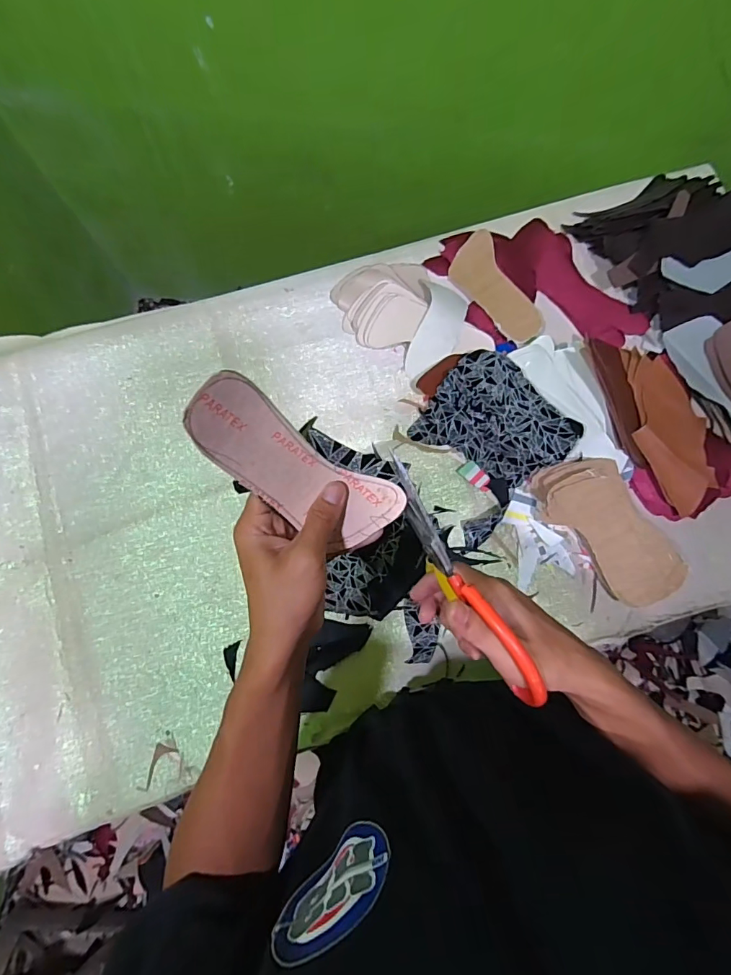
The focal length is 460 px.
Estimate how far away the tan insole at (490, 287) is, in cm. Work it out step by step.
Opposite edges: (464, 242), (526, 342)
Physical size ≈ 16.4 cm
Size in pixels = √((526 - 464)² + (342 - 242)²) = 118 px
Distance = focal length × physical size / size in pixels = 460 × 16.4 / 118 = 63.9 cm
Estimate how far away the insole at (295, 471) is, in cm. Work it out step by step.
Opposite edges: (191, 397), (382, 533)
Physical size ≈ 15.4 cm
Size in pixels = √((382 - 191)² + (533 - 397)²) = 234 px
Distance = focal length × physical size / size in pixels = 460 × 15.4 / 234 = 30.3 cm
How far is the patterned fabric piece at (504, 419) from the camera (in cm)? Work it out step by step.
Opposite edges: (444, 376), (565, 459)
Physical size ≈ 18.7 cm
Size in pixels = √((565 - 444)² + (459 - 376)²) = 147 px
Distance = focal length × physical size / size in pixels = 460 × 18.7 / 147 = 58.5 cm
